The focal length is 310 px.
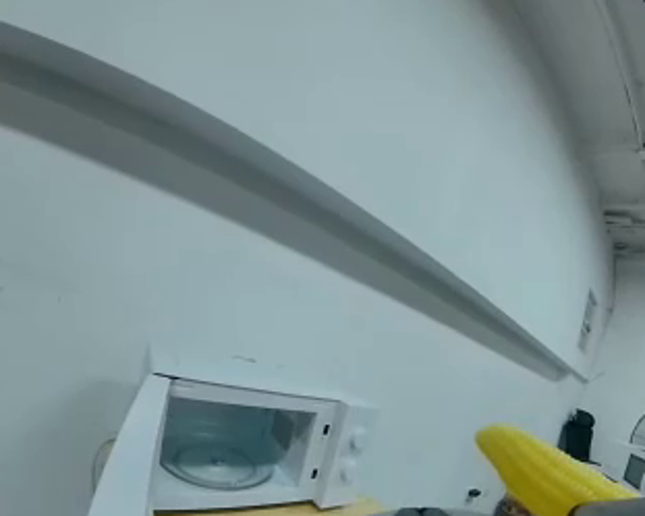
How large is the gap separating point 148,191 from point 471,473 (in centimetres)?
203.4

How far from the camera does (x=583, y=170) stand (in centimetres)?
208.1

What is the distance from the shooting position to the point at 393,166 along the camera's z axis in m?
1.009

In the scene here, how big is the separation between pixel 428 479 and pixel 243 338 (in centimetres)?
117.3

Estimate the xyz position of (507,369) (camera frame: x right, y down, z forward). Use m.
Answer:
(1.137, 0.655, 1.626)

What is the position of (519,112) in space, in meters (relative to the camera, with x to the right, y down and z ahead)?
(0.972, -0.847, 1.487)

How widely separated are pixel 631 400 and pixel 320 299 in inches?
133.31

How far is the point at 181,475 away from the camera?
507 mm

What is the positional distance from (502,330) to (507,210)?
2.382ft

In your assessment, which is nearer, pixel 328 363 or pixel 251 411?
pixel 251 411

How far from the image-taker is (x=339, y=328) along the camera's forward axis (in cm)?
105.6

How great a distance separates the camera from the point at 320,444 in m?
0.581

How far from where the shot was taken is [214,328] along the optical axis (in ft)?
2.820

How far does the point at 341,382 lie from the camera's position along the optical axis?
40.76 inches

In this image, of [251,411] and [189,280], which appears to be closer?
[251,411]

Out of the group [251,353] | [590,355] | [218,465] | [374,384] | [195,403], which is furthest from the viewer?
[590,355]

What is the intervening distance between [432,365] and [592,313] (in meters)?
2.252

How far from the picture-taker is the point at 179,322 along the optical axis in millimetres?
818

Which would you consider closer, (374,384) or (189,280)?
(189,280)

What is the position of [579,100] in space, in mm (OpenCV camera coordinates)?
(1667, -1272, 1770)

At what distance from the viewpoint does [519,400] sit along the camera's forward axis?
1724mm

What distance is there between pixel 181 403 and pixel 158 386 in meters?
0.354

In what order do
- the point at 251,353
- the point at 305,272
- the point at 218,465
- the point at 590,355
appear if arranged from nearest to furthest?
1. the point at 218,465
2. the point at 251,353
3. the point at 305,272
4. the point at 590,355
